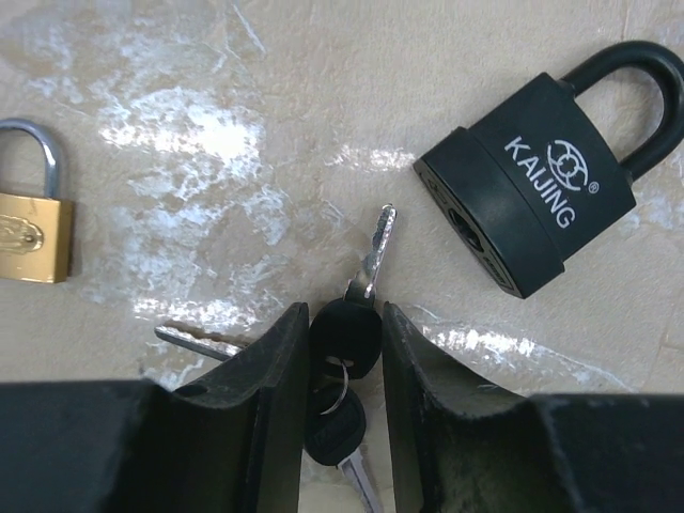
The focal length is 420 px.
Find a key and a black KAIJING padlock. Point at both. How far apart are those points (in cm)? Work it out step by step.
Key: at (346, 333), depth ≈ 14.8 cm
Black KAIJING padlock: at (524, 198), depth ≈ 12.6 cm
Gap in the image plane ≈ 6.9 cm
Depth gap = 14.8 − 12.6 = 2.2 cm
Straight-line distance = √(gap in the image plane² + depth gap²) = √(6.9² + 2.2²) = 7.2 cm
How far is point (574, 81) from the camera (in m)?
0.13
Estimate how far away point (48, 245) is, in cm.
15.1
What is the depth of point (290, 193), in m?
0.15
